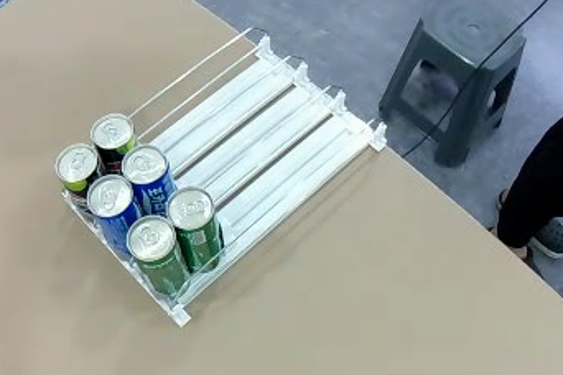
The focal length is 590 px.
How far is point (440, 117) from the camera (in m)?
1.863
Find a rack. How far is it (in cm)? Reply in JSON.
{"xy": [267, 137], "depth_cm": 80.8}
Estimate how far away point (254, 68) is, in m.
0.856
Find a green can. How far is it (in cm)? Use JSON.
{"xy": [191, 208], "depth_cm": 61.9}
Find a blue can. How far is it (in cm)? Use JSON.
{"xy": [111, 198], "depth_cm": 62.4}
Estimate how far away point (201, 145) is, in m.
0.807
